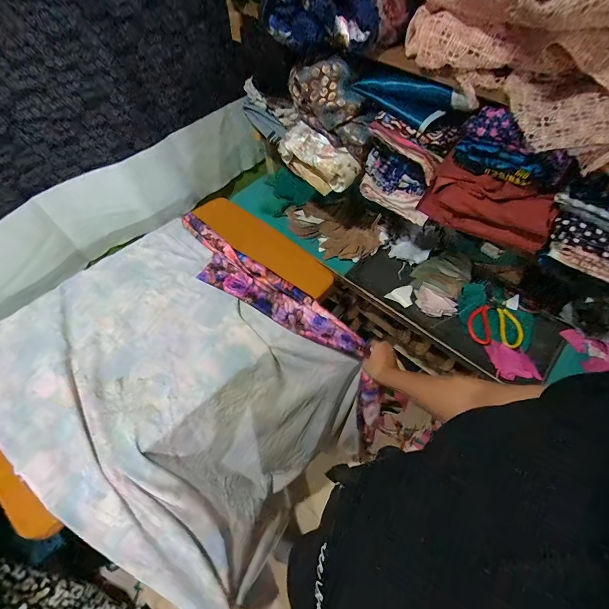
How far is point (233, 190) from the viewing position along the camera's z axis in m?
1.162

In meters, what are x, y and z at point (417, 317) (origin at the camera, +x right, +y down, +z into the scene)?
(0.294, 0.033, 0.825)

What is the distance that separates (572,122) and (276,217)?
751 mm

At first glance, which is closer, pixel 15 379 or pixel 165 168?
pixel 15 379

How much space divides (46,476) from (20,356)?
0.283 meters

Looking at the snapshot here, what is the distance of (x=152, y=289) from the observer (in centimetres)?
77.2

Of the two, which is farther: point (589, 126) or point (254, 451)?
point (254, 451)

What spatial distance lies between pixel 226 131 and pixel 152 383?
833 mm

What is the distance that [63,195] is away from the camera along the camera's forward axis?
829 millimetres

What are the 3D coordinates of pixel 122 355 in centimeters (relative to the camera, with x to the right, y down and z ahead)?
(-38.6, 10.8, 67.3)

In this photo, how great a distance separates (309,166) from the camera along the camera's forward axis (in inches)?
29.97

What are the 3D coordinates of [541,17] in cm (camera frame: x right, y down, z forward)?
(28.5, -34.6, 38.2)

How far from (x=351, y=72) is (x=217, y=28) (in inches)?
16.82

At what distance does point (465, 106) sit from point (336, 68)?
10.79 inches

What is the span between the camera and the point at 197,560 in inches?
20.69

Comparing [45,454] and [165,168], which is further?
[165,168]

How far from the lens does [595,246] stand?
540 mm

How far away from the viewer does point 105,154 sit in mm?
781

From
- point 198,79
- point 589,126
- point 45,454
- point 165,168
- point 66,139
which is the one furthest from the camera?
point 165,168

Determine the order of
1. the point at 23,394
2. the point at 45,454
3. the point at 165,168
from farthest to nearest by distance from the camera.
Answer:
1. the point at 165,168
2. the point at 23,394
3. the point at 45,454

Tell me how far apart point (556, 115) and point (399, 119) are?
0.894 ft

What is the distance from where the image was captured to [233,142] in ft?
3.505

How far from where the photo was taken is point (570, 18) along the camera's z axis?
0.372 meters
